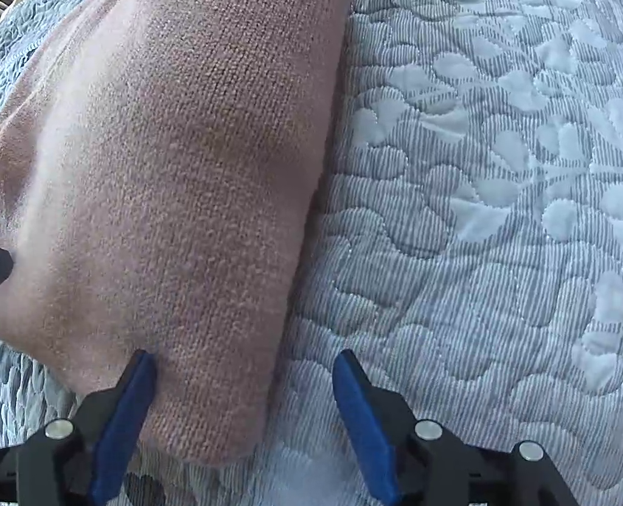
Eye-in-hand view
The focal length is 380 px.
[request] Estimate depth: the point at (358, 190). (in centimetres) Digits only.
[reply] 15.8
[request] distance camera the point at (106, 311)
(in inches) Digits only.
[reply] 4.8
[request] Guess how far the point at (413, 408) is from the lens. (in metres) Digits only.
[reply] 0.121
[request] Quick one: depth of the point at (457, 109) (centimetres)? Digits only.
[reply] 14.9
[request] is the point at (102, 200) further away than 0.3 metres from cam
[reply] no
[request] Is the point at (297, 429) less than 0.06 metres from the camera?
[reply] no
